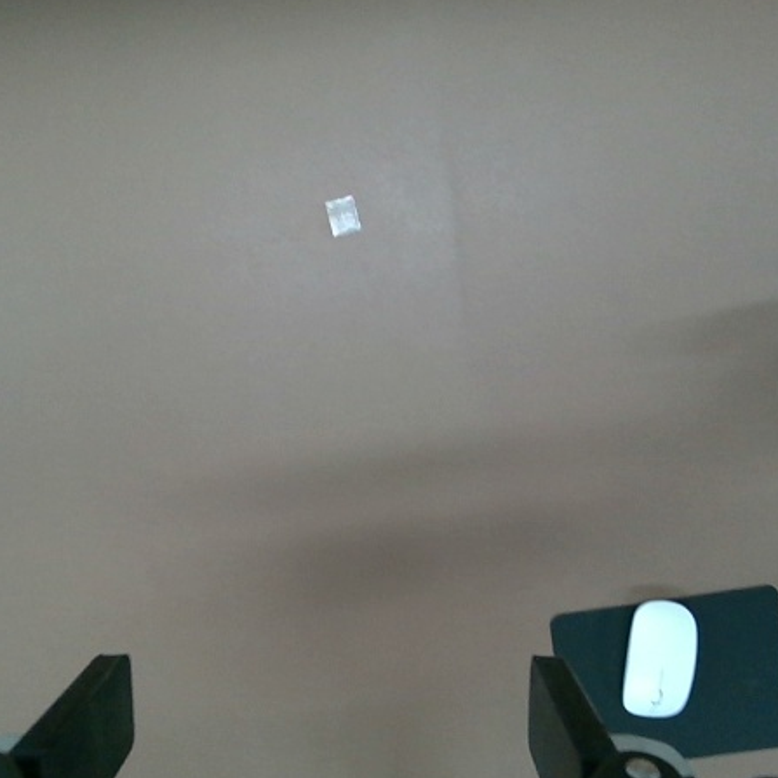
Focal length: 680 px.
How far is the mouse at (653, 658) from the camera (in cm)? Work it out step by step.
Actual size ≈ 6.2 cm
Opposite edges: (626, 655), (695, 663)
Size in pixels = √((695 - 626)² + (663 - 655)²) = 69 px
Depth = focal length × actual size / size in pixels = 680 × 6.2 / 69 = 61.1 cm
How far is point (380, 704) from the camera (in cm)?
64.2
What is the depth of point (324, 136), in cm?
56.0
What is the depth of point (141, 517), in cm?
62.3
